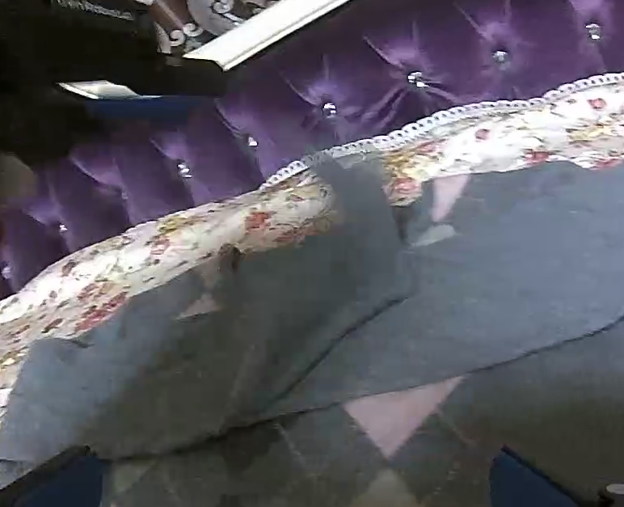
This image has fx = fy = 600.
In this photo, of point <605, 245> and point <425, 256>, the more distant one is point <425, 256>.
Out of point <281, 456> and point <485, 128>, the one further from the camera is point <485, 128>.
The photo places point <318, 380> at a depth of 29 cm.
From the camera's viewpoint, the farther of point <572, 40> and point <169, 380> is point <572, 40>.
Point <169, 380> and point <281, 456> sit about 12 cm from each other.
